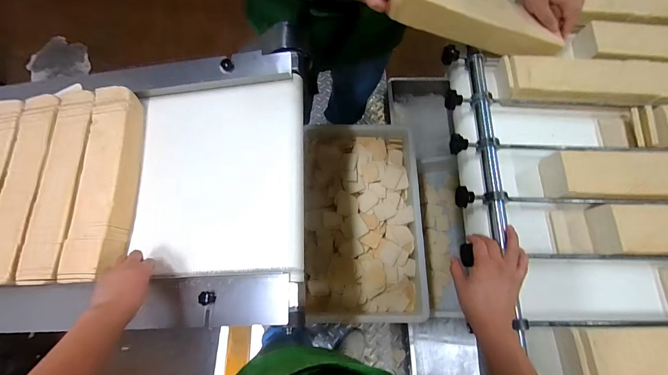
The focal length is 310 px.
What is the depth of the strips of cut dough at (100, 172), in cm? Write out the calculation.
Edge pixels: (128, 88), (87, 281)
True span ≈ 38.2 cm
Apparent span = √((128 - 87)² + (281 - 88)²) = 197 px
Distance = focal length · true span / apparent span = 310 · 38.2 / 197 = 60.1 cm
